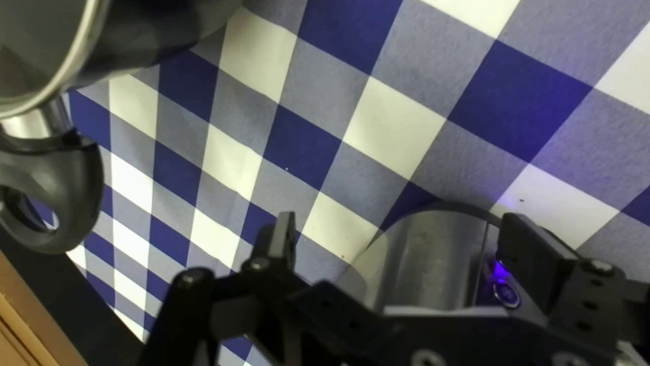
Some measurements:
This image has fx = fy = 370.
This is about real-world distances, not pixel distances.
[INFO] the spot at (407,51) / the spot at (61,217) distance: 172 mm
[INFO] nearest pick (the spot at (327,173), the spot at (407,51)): The spot at (407,51)
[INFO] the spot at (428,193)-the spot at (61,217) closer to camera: The spot at (61,217)
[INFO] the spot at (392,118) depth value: 192 mm
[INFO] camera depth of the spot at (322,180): 230 mm
